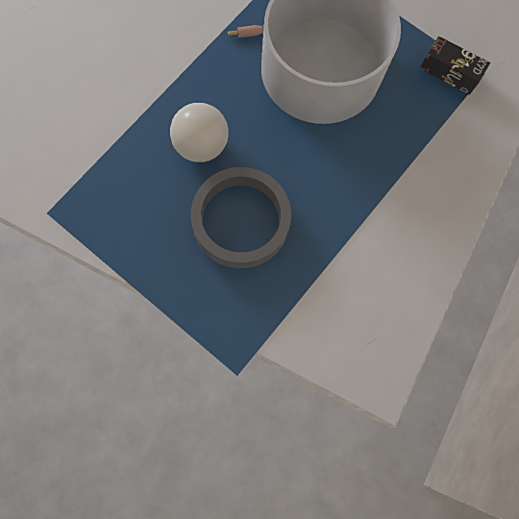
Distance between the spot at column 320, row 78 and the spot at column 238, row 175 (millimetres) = 148mm
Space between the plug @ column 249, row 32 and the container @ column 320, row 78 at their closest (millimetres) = 10mm
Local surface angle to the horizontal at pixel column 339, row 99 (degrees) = 90 degrees
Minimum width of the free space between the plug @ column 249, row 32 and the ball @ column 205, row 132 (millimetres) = 101mm
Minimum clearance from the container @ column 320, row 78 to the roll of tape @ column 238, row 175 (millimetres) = 79mm
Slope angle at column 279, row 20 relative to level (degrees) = 90 degrees
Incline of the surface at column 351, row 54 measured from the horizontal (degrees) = 0 degrees
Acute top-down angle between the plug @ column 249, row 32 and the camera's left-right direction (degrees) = 10 degrees
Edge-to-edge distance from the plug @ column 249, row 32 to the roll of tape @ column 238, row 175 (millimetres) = 157mm
